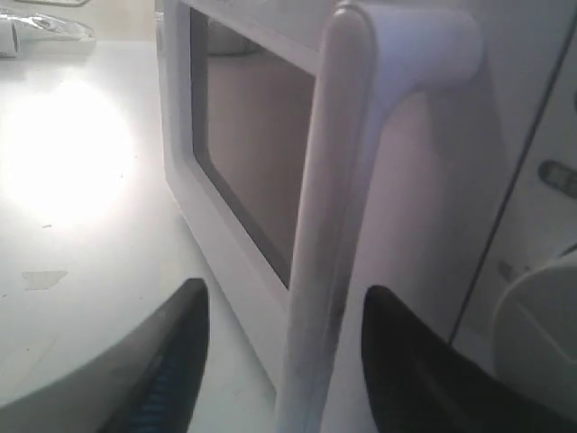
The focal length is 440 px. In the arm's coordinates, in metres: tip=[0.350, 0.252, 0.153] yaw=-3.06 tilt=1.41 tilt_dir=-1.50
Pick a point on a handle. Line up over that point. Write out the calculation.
Handle: pixel (385, 53)
Going straight down, the gripper lands at: (285, 316)
Error right in the picture ≈ 0.014 m
Error up in the picture ≈ -0.006 m (measured parallel to the ground, though from here the point appears above the landing spot)
Picture right, in the arm's axes = (cos(yaw), sin(yaw)) = (cos(-3.06), sin(-3.06)) = (-0.997, -0.082)
Picture up, in the arm's axes = (-sin(yaw), cos(yaw)) = (0.082, -0.997)
Move = error right × picture right + error up × picture up = 0.014 × (-0.997, -0.082) + (-0.006) × (0.082, -0.997) = (-0.014, 0.005) m
New position = tip + move = (0.350, 0.252) + (-0.014, 0.005) = (0.336, 0.257) m
Distance to move = √((-0.014)² + 0.005²) = 0.015 m
Lined up before moving (within 0.02 m)? 0.015 < 0.02, so yes
